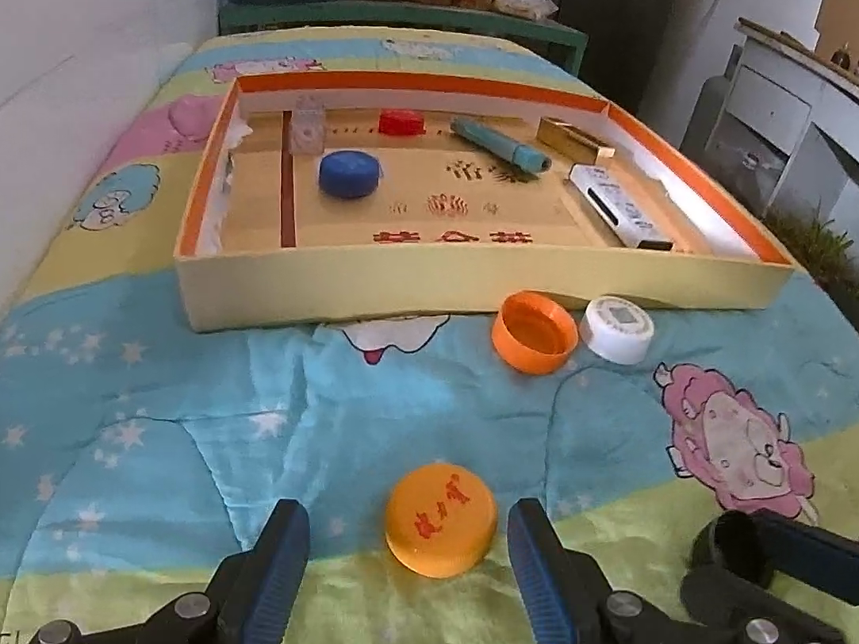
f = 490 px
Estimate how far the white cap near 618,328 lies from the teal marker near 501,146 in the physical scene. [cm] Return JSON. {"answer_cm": 15.5}
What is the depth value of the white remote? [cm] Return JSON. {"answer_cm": 24.1}
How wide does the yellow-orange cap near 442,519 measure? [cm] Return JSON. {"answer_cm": 3.0}
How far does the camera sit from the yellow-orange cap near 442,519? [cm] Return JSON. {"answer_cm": 12.2}
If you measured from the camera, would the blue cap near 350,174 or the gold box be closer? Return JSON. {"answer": "blue cap"}
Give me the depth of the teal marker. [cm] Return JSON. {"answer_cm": 26.5}
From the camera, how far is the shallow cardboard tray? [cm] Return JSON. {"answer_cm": 17.8}
